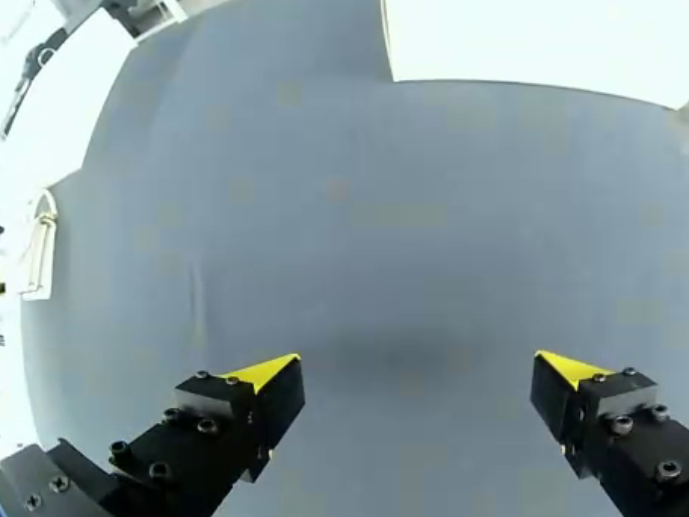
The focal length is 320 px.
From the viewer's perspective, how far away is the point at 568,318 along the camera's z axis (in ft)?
0.687

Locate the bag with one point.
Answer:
[40, 247]

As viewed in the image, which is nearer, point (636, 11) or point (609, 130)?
point (636, 11)

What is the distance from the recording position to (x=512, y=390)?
211 millimetres

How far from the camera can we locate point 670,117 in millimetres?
204

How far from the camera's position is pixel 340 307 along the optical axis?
10.15 inches

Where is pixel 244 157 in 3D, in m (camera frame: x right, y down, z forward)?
(-0.109, -0.101, 0.313)

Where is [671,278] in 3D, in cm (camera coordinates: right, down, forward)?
(30.4, 2.7, 18.3)

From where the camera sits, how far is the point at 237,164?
1.029 feet

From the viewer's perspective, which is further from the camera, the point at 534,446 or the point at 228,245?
the point at 228,245

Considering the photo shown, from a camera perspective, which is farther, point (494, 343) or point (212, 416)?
point (494, 343)

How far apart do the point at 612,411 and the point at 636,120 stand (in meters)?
0.360

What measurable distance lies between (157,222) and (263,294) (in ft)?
0.566

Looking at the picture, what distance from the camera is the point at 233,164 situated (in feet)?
1.035

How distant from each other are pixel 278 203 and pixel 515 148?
0.225m

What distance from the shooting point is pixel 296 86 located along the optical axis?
0.319 meters

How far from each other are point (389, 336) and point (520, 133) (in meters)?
0.219

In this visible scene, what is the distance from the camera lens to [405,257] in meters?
0.253
